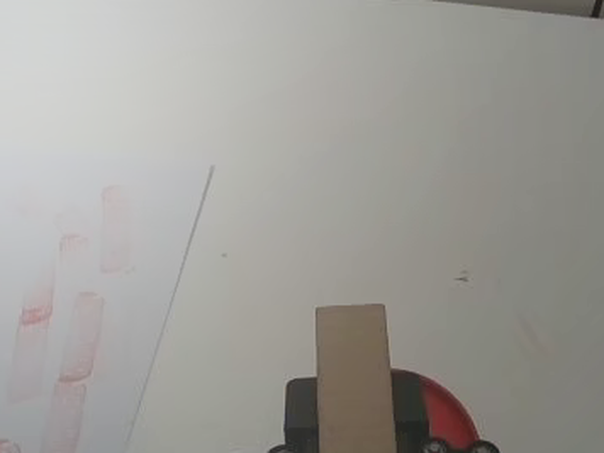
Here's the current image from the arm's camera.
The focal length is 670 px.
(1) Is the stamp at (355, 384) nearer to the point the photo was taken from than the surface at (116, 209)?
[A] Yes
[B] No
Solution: [A]
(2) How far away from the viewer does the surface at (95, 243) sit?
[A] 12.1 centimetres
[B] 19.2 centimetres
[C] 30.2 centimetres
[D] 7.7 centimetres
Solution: [C]
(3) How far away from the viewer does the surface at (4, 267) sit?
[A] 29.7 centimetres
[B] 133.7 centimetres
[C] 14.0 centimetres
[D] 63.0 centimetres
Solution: [A]
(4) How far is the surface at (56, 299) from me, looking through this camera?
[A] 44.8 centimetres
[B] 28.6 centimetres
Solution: [B]
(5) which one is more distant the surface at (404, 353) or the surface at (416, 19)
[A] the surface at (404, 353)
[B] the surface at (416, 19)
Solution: [B]
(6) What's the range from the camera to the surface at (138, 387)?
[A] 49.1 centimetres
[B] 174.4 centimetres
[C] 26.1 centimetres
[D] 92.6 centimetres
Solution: [C]
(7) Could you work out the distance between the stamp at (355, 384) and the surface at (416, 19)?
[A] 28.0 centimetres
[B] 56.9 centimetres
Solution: [A]
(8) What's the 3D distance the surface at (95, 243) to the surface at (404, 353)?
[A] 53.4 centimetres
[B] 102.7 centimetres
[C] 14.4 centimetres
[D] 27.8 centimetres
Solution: [C]
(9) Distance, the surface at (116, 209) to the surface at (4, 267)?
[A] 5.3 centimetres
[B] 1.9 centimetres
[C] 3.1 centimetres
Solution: [A]
